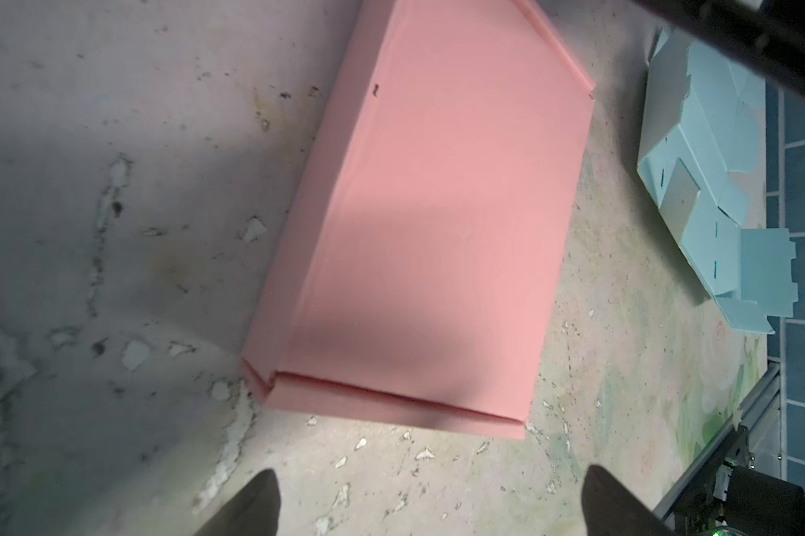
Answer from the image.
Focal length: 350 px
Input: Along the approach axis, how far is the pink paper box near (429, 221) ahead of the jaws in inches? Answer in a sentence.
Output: I'd say 1.9 inches.
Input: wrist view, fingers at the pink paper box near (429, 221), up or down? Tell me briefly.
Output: Up in the wrist-cam view.
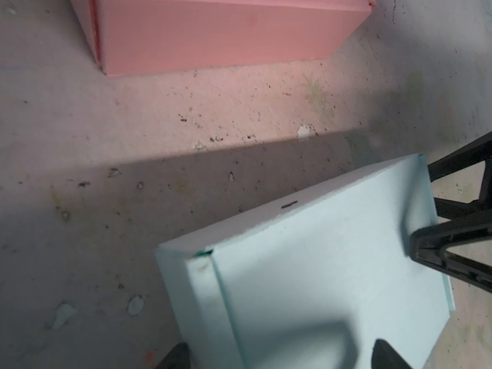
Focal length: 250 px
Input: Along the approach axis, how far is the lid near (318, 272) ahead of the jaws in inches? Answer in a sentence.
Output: I'd say 0.5 inches.
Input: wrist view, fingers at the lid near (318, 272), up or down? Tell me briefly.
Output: Up in the wrist-cam view.
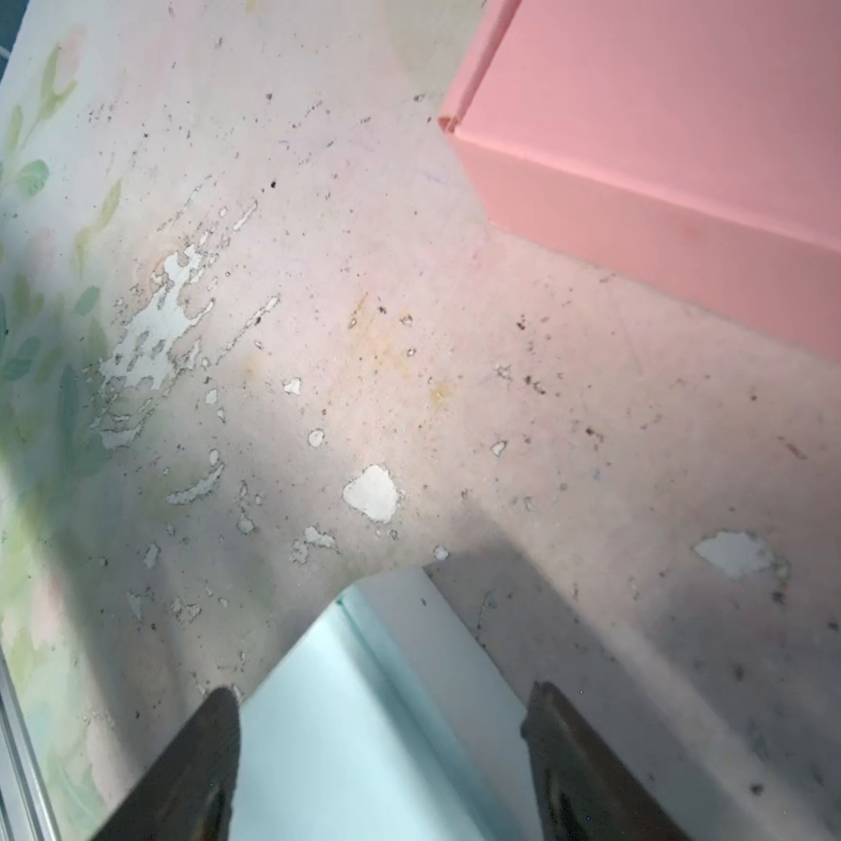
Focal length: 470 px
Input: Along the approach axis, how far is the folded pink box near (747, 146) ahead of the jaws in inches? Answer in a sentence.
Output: I'd say 1.3 inches.
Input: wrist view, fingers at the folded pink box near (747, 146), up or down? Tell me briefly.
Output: Up in the wrist-cam view.
